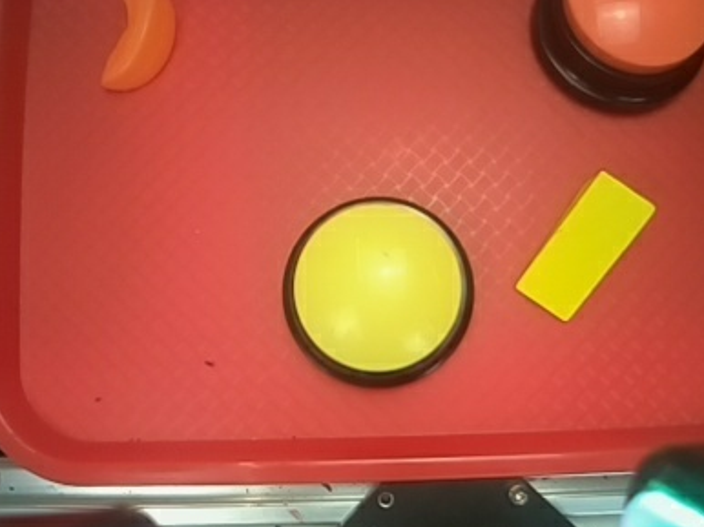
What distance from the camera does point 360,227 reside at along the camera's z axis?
284 mm

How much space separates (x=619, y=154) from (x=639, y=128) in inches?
0.73

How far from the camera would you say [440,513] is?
27.3 cm

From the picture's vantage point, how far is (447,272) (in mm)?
278

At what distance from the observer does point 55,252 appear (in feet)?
1.094

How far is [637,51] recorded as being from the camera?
0.286 metres

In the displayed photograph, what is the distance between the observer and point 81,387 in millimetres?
320

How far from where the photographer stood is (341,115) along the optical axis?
13.08 inches

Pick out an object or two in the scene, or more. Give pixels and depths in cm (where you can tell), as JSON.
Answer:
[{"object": "yellow wedge block", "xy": [588, 245], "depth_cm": 30.2}, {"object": "orange citrus segment", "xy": [141, 33], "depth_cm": 33.6}, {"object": "yellow button", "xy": [378, 289], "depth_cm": 27.7}, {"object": "red tray", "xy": [20, 411]}]

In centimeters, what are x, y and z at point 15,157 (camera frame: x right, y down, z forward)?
(-18.4, -5.8, 34.2)

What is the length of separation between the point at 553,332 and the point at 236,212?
178 mm

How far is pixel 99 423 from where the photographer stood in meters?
0.317

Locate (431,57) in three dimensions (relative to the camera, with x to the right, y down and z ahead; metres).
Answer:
(0.043, -0.112, 0.333)

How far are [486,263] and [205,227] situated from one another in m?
0.149

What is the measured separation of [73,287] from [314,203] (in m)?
0.136
